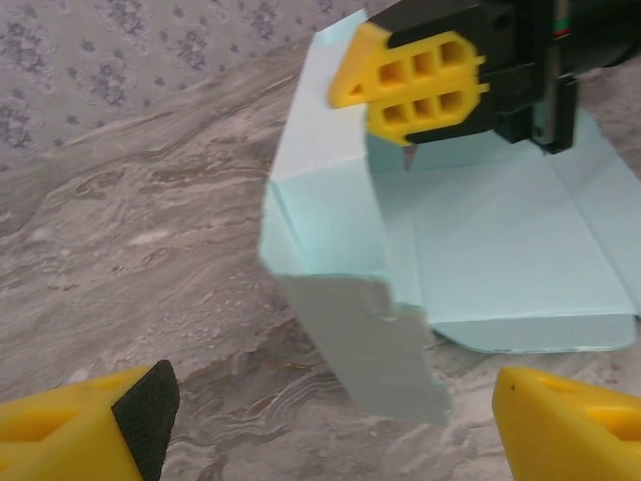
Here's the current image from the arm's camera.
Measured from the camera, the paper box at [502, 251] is 23.4 centimetres away.
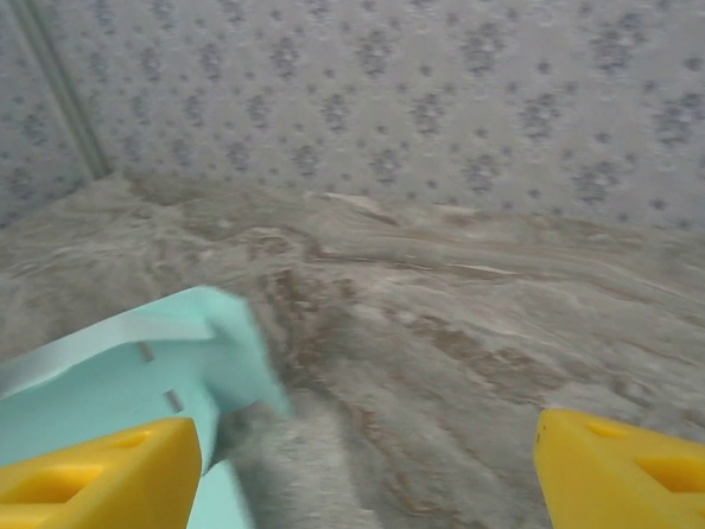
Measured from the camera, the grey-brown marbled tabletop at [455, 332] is 36.0 centimetres away.
